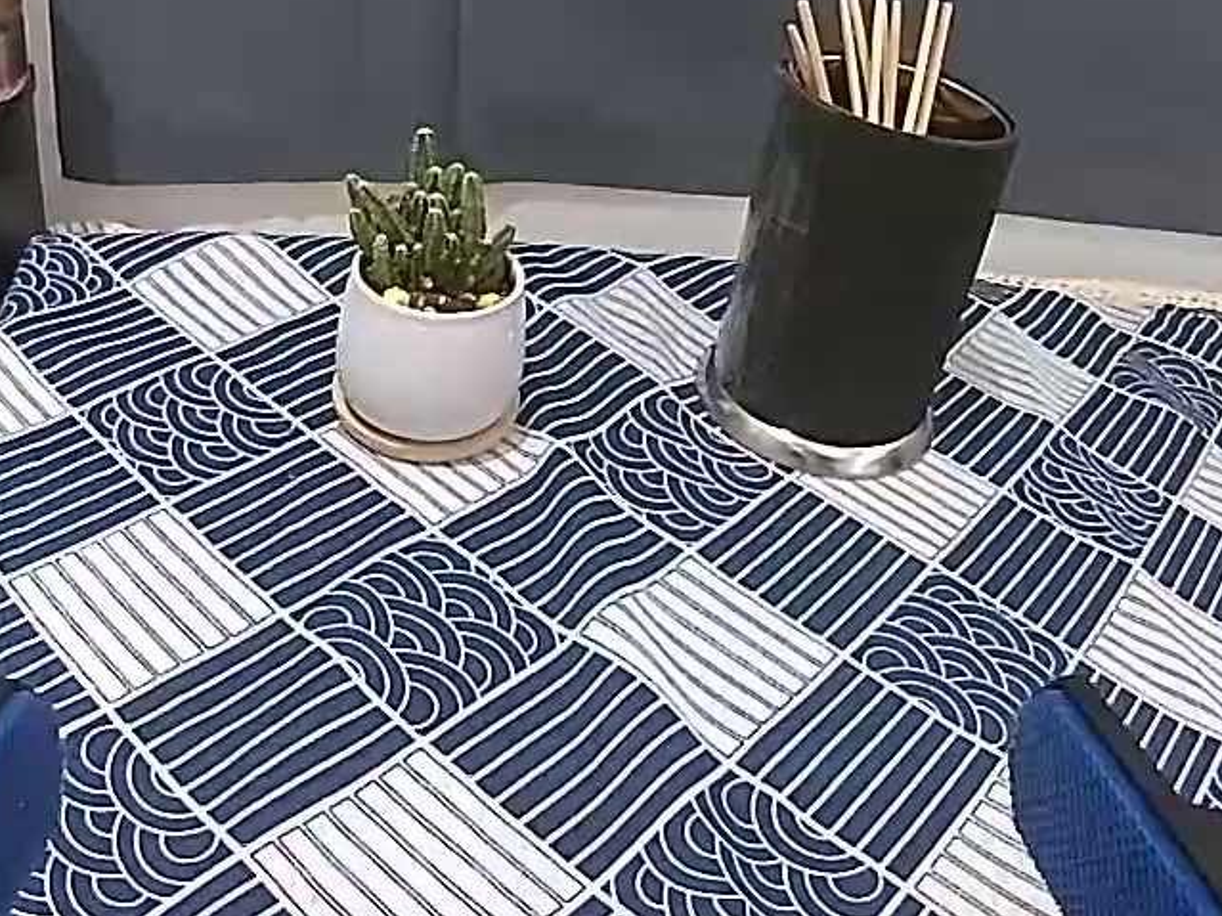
To grasp the black cylindrical holder, the gripper must open about 4.0 in.
The white pot sits 18.3 in from the camera.
